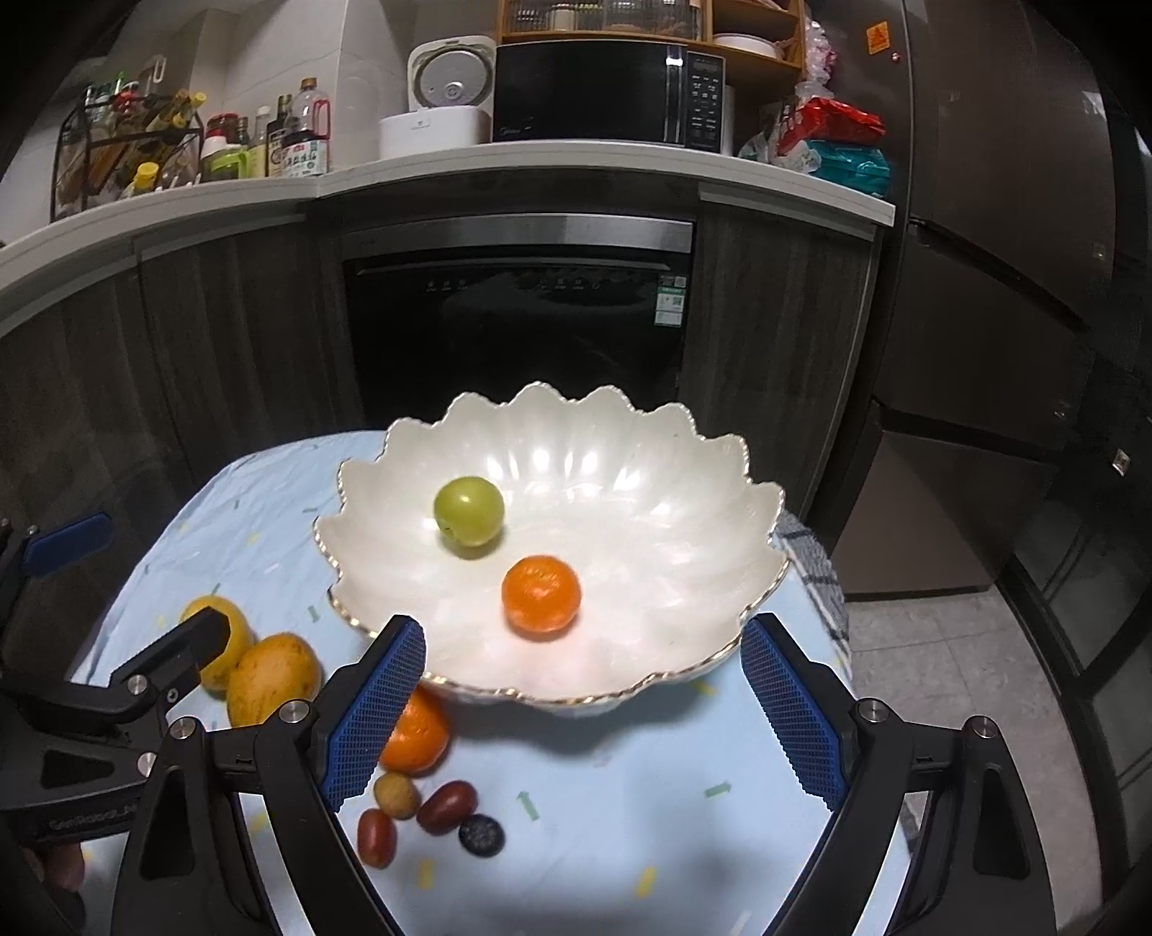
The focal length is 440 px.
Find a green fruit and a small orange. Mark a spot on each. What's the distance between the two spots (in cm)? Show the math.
Green fruit: pixel (469, 510), depth: about 28.1 cm
Small orange: pixel (541, 592), depth: about 23.1 cm
Gap across the image: about 6.6 cm
Depth gap = 28.1 - 23.1 = 5.0 cm
Straight-line distance = sqrt(gap across the image^2 + depth gap^2) = sqrt(6.6^2 + 5.0^2) = 8.3 cm
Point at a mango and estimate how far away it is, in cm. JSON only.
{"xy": [272, 679], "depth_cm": 17.4}
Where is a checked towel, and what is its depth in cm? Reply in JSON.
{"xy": [814, 569], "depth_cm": 29.9}
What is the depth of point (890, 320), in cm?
56.3
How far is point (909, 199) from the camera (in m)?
0.437
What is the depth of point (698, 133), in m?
0.609
